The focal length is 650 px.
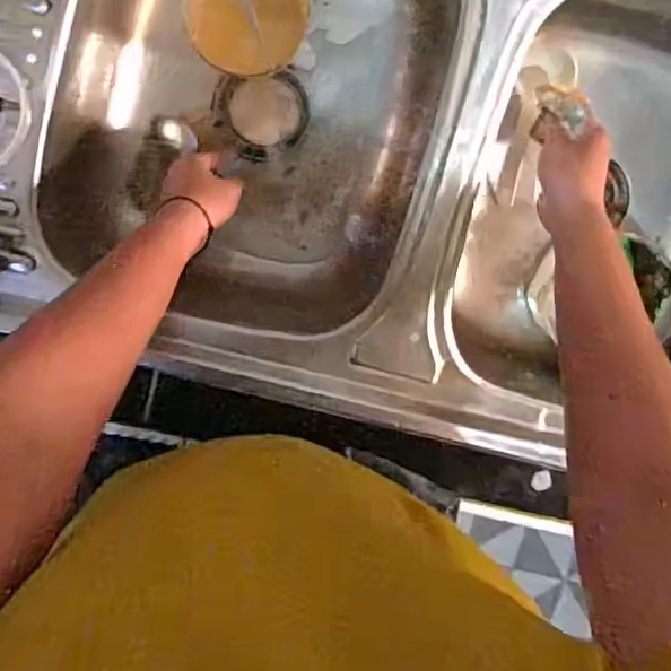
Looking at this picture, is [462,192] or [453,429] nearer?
[462,192]

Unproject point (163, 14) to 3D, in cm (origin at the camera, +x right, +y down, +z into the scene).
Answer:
(-17.9, -33.5, 61.7)

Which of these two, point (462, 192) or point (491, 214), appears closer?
point (462, 192)

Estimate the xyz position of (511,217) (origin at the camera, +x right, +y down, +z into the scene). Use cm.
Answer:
(20.0, -13.9, 71.4)

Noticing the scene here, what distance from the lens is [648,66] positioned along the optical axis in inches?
26.95

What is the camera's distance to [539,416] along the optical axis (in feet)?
2.125

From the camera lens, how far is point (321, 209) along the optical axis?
71.8 centimetres

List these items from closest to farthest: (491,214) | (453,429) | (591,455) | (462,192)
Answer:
(591,455) → (462,192) → (453,429) → (491,214)

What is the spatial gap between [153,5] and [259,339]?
356mm

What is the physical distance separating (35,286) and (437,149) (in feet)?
1.258

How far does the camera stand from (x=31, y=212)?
0.571 metres

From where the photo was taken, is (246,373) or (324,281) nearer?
(246,373)

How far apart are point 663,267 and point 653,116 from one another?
18.2cm

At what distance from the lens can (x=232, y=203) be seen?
585 millimetres

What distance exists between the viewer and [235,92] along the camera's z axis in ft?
2.202

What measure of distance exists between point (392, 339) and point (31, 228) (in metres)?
0.340

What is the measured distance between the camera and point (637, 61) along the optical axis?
0.688 m

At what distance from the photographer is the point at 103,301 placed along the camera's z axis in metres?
0.441

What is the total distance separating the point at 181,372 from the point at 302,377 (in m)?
0.109

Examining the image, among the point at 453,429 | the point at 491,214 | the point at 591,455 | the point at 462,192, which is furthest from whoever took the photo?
the point at 491,214

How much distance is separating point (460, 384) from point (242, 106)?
1.217 feet

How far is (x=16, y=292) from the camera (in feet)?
1.924

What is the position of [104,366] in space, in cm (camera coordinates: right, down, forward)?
(-14.5, 1.3, 43.0)
